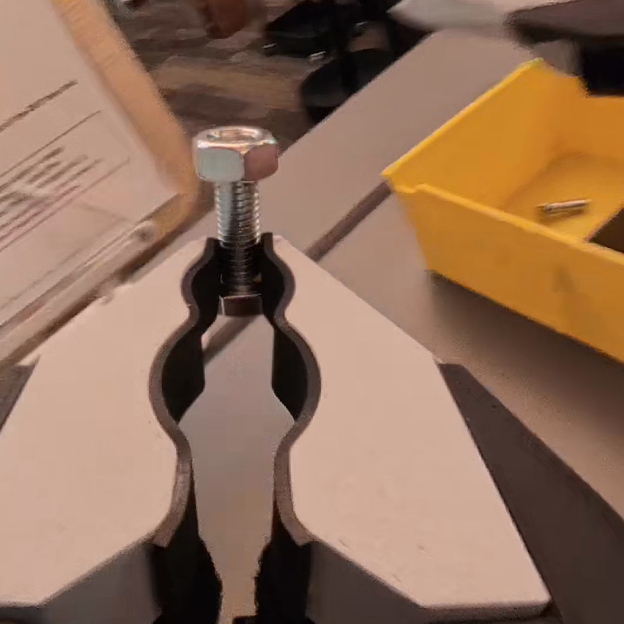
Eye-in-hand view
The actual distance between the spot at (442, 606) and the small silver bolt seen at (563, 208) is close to 52.5 cm.
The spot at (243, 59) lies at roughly 285.0 cm from the camera.
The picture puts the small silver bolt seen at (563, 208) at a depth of 54.4 cm.
